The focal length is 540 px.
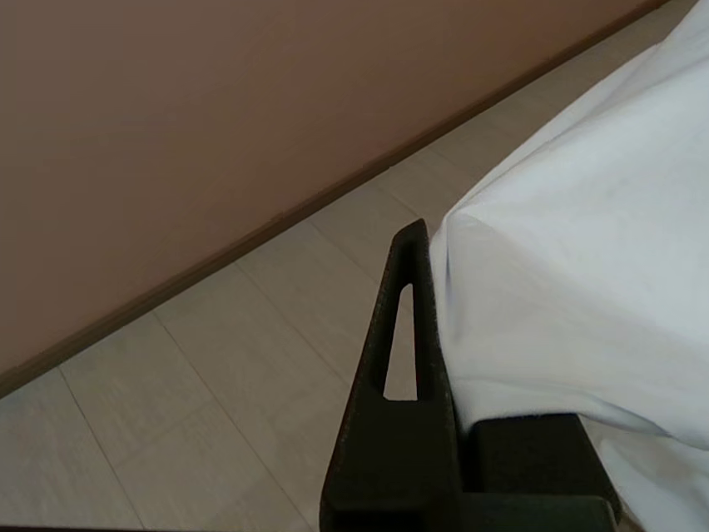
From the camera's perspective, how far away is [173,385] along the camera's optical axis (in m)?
1.079

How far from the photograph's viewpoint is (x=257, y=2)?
896 mm

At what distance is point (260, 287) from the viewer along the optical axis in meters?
1.198

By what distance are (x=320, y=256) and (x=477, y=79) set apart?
2.024ft

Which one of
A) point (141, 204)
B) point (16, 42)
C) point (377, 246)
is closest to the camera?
point (16, 42)

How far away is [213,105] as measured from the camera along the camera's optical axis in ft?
3.150

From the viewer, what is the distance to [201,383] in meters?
1.073

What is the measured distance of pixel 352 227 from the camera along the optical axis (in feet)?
4.207

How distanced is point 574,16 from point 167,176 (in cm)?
119.9

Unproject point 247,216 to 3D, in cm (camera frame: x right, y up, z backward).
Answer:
(-22.4, 10.4, -116.7)

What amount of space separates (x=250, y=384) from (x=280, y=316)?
6.10 inches

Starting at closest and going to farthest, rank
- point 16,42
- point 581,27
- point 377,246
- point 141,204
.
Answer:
point 16,42
point 141,204
point 377,246
point 581,27

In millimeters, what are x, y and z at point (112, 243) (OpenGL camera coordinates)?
(-432, 41, -1003)

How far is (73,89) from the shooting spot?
806 millimetres

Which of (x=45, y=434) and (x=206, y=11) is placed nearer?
(x=206, y=11)

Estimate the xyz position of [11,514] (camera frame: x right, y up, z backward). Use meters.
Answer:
(-0.583, -0.423, -0.965)

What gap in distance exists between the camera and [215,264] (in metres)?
1.201

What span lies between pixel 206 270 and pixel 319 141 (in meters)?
0.369

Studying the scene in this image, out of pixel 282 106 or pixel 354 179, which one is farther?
pixel 354 179

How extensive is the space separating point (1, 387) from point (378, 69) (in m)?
0.969

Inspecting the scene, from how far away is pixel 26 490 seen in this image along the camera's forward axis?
995 millimetres

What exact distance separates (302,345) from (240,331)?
13.8 centimetres

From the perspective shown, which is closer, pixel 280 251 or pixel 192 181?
pixel 192 181
